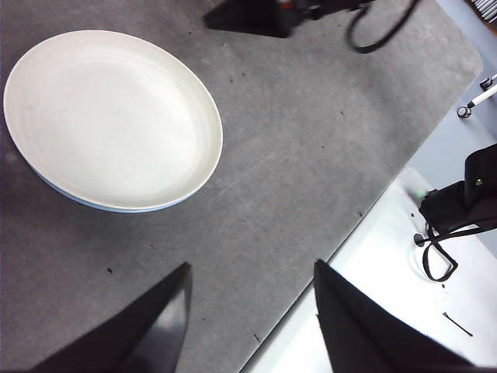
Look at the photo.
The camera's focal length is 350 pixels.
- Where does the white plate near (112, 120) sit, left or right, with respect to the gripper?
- Left.
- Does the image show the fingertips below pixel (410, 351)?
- No.
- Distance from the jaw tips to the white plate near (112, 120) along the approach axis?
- 0.258 m.
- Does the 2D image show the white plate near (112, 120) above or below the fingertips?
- Above.
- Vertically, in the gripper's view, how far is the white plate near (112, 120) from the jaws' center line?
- 0.008 m up.
